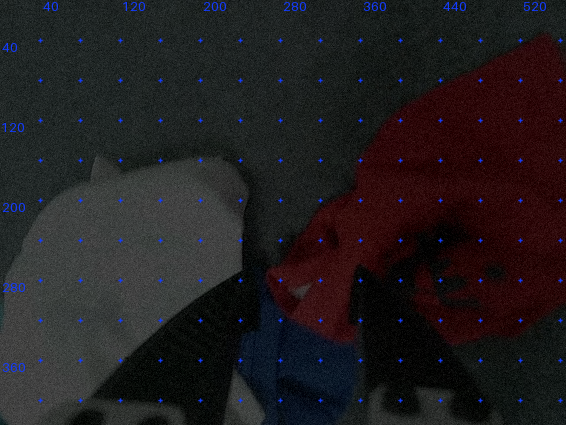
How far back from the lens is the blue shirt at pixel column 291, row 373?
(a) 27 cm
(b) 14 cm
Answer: a
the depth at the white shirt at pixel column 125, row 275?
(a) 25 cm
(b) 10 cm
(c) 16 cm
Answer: a
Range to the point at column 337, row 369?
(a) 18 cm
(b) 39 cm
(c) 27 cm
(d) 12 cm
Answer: c
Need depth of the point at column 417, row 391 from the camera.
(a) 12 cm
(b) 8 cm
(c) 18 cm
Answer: b
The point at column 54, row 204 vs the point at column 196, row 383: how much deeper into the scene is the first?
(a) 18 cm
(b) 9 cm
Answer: a
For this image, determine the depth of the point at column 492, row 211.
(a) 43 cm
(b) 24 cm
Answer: b
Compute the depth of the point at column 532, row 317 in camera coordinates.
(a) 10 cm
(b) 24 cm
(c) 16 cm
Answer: b
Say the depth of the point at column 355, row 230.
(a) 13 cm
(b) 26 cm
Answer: b
